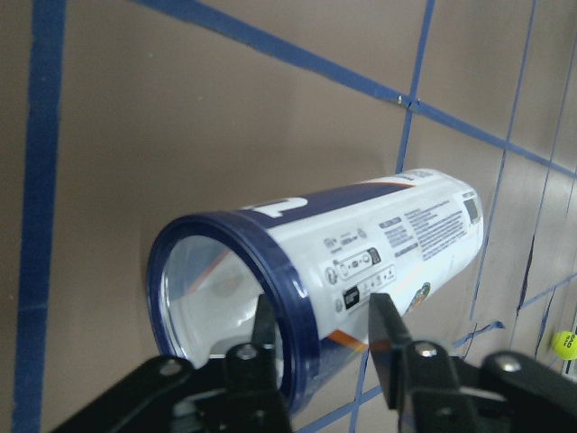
Prompt: What's the distance from my viewpoint to the spot at pixel (546, 28)?
[A] 24.2 cm
[B] 52.1 cm
[C] 5.2 cm
[D] 11.2 cm
Response: [B]

Prompt: What depth does the camera see the spot at pixel (336, 87) at?
[A] 50.6 cm
[B] 25.2 cm
[C] 101.8 cm
[D] 204.7 cm
Response: [B]

Prompt: Check whether the distance from the camera to the spot at pixel (243, 182) is below 44 cm.
[A] Yes
[B] No
Response: [A]

Prompt: How far from the camera would you say the spot at pixel (112, 201) is?
[A] 11.7 cm
[B] 16.6 cm
Response: [B]

Prompt: How much distance separates the camera from the spot at pixel (409, 296)?
[A] 18.9 cm
[B] 10.4 cm
Response: [A]

